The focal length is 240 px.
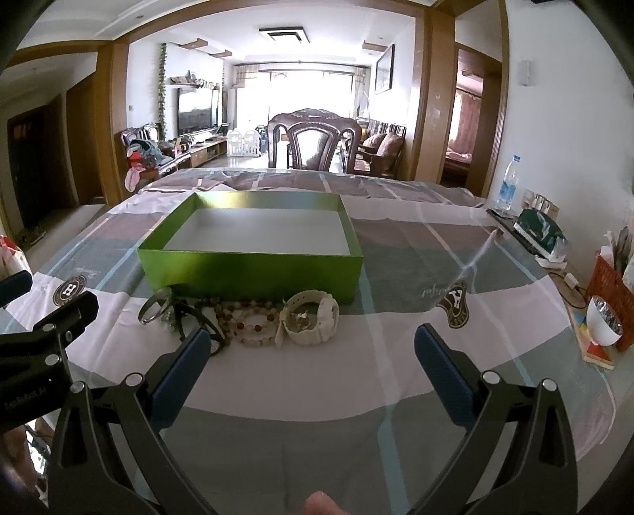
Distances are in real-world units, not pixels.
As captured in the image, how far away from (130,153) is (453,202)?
11.043 feet

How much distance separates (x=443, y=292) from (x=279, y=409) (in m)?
0.286

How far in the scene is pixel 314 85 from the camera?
4712mm

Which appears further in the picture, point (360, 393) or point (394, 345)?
point (394, 345)

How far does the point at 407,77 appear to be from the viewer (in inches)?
90.18

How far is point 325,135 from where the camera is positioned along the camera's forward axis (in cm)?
106.1

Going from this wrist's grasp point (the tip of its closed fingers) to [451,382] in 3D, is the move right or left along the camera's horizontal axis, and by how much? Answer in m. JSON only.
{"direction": "right", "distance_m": 0.048}

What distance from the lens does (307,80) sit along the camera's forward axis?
15.203 feet

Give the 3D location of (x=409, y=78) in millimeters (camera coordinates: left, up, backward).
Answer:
(-1181, 2205, -2242)

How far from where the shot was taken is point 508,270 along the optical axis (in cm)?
39.3

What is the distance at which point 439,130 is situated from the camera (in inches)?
74.33

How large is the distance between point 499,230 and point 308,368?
0.628 m

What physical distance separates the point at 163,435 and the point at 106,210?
3.563 metres

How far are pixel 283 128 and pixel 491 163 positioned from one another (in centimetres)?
111.2

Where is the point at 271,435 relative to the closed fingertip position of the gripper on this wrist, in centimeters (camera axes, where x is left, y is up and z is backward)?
(3.7, -11.5, -3.5)

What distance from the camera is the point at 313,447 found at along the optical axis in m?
0.158

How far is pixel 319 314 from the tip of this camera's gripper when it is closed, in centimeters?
11.5

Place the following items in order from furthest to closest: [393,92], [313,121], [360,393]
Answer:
[393,92] > [313,121] > [360,393]

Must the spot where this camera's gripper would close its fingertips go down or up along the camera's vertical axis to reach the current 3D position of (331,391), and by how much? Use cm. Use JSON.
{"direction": "down", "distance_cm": 9.1}

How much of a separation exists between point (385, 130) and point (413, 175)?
56.91 inches

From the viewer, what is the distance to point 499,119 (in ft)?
2.751

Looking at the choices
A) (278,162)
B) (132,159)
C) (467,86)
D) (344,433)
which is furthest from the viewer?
(467,86)

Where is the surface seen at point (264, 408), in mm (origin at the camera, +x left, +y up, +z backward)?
(44, -136, -186)

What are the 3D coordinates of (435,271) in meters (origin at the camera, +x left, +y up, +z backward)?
(-0.208, -0.024, -0.381)

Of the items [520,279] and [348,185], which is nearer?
[520,279]

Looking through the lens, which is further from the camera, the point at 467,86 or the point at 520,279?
the point at 467,86

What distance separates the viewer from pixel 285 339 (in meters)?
0.256
